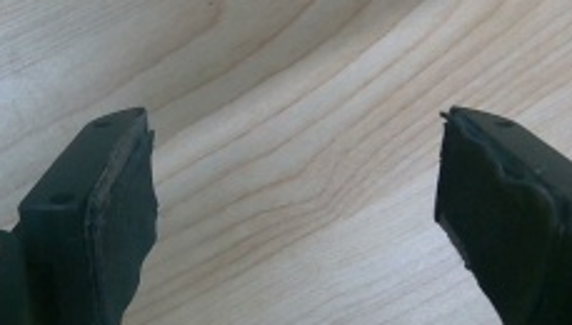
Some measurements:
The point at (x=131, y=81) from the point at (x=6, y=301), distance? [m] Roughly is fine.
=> Approx. 0.11 m
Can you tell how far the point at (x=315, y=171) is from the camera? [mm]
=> Approx. 167 mm
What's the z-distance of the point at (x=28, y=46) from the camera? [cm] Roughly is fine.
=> Approx. 16 cm
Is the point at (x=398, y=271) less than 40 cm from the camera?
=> Yep
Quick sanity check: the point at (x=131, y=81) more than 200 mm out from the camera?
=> Nope
